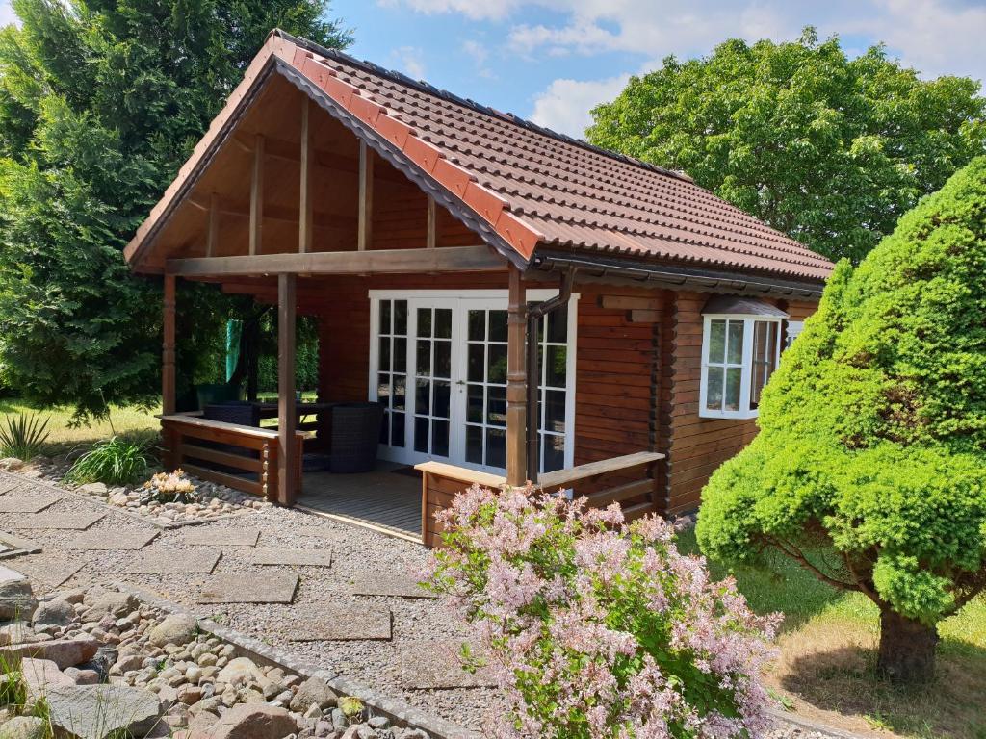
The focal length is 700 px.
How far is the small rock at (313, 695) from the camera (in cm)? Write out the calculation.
Opposite edges: (290, 699), (337, 699)
True span ≈ 22.0 cm
Span in the image = 337 − 290 = 47 px
Depth = focal length × true span / span in the image = 700 × 22.0 / 47 = 327.7 cm
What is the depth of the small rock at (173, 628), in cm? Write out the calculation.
Opposite edges: (149, 634), (197, 628)
True span ≈ 27.4 cm
Span in the image = √((197 − 149)² + (634 − 628)²) = 48 px
Depth = focal length × true span / span in the image = 700 × 27.4 / 48 = 399.6 cm
